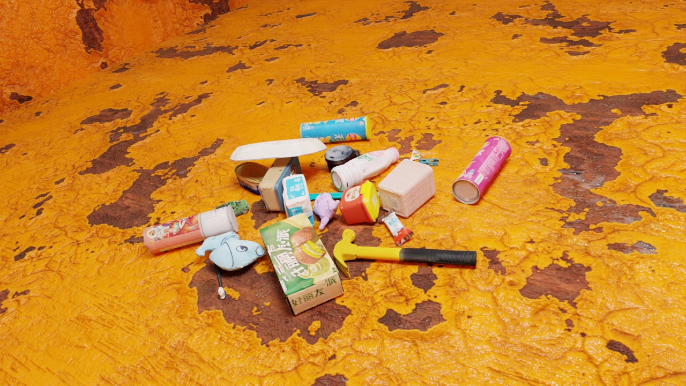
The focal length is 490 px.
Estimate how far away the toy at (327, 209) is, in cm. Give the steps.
Edges: (339, 200), (318, 228)
Actual size parallel to the image plane ≈ 8.4 cm
Size in pixels = √((339 - 318)² + (228 - 200)²) = 35 px
Distance = focal length · actual size / size in pixels = 490 · 8.4 / 35 = 117.6 cm
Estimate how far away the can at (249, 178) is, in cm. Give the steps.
Edges: (234, 169), (262, 179)
Actual size parallel to the image plane ≈ 8.2 cm
Size in pixels = √((262 - 234)² + (179 - 169)²) = 30 px
Distance = focal length · actual size / size in pixels = 490 · 8.2 / 30 = 133.9 cm
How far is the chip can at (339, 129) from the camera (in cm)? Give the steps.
Edges: (300, 133), (370, 127)
Actual size parallel to the image plane ≈ 21.6 cm
Size in pixels = √((370 - 300)² + (133 - 127)²) = 70 px
Distance = focal length · actual size / size in pixels = 490 · 21.6 / 70 = 151.2 cm
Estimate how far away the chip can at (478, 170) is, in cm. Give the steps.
Edges: (505, 139), (458, 201)
Actual size parallel to the image plane ≈ 18.8 cm
Size in pixels = √((505 - 458)² + (201 - 139)²) = 78 px
Distance = focal length · actual size / size in pixels = 490 · 18.8 / 78 = 118.1 cm
